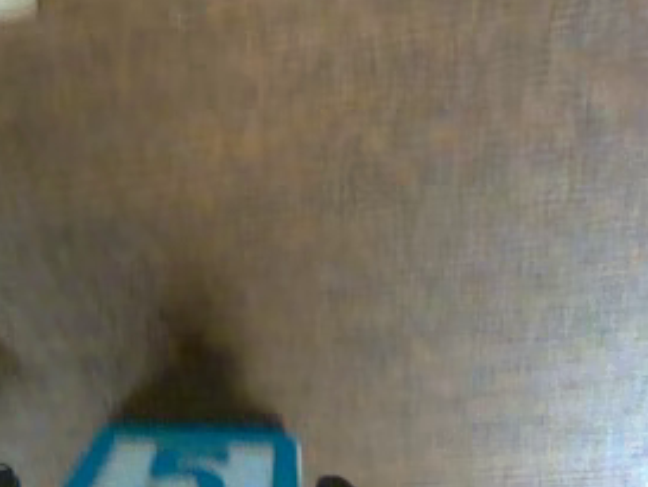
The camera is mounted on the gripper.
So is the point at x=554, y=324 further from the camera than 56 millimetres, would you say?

Yep

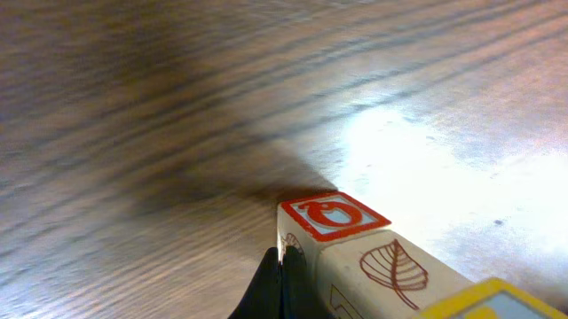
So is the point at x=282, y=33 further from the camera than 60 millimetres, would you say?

Yep

